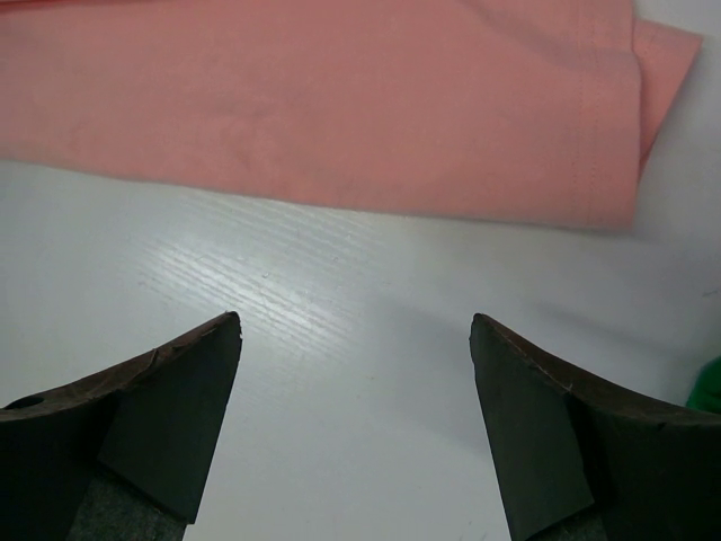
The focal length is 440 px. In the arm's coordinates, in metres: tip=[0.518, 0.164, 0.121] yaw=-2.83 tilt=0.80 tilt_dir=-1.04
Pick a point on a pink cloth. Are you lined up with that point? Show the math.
Pink cloth: pixel (499, 109)
Going straight down, the gripper lands at: (402, 283)
Error right in the image ≈ 0.049 m
Error up in the image ≈ 0.088 m
Image right, in the arm's axes = (cos(yaw), sin(yaw)) = (cos(-2.83), sin(-2.83)) = (-0.952, -0.307)
Image up, in the arm's axes = (-sin(yaw), cos(yaw)) = (0.307, -0.952)
Move = error right * image right + error up * image up = 0.049 * (-0.952, -0.307) + 0.088 * (0.307, -0.952) = (-0.020, -0.099) m
New position = tip + move = (0.518, 0.164) + (-0.020, -0.099) = (0.498, 0.065) m
Length of the move = sqrt((-0.020)^2 + (-0.099)^2) = 0.101 m
Lined up (within 0.02 m)? 0.101 >= 0.02, so no
